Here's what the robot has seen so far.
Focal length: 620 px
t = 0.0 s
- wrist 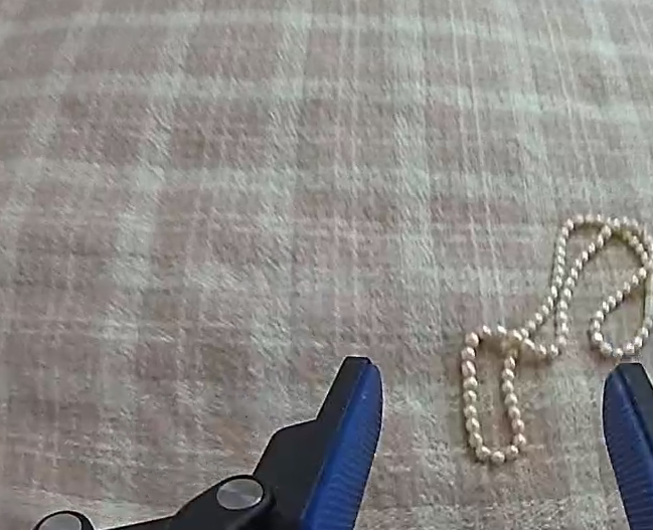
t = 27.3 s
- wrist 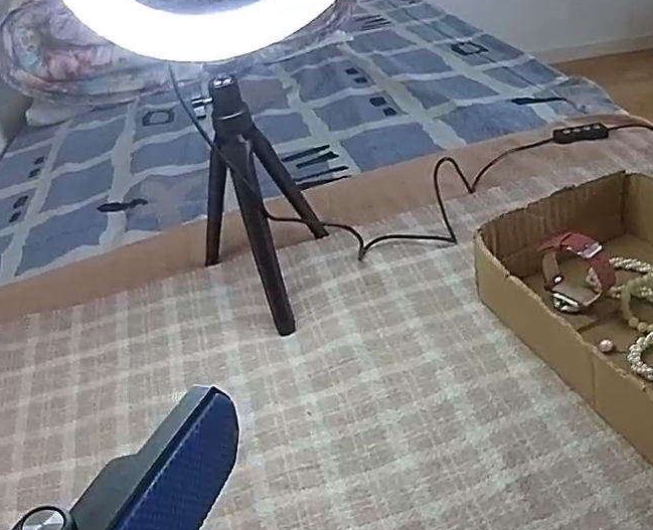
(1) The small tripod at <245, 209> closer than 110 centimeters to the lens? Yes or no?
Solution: yes
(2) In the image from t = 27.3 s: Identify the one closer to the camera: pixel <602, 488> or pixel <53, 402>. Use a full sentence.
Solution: In the depth comparison of pixel <602, 488> and pixel <53, 402>, the closer one is pixel <602, 488>.
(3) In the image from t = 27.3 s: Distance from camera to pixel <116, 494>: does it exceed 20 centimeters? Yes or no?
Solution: no
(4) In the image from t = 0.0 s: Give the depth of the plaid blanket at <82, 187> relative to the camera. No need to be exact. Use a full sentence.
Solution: The camera sees the plaid blanket at <82, 187> at a depth of 22 centimeters.
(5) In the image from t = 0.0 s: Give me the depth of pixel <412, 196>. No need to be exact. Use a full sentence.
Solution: The photo places pixel <412, 196> at a depth of 22 centimeters.
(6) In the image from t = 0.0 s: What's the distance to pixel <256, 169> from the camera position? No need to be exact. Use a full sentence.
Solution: In camera coordinates, pixel <256, 169> has a depth of 22 centimeters.
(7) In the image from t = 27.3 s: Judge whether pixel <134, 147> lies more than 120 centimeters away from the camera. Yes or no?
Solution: no
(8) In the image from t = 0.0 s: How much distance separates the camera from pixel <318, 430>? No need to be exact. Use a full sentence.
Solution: The camera is separated from pixel <318, 430> by 10 centimeters.
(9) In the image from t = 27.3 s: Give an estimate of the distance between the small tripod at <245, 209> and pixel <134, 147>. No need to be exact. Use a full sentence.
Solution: Between the small tripod at <245, 209> and pixel <134, 147>, the distance is 52 centimeters.
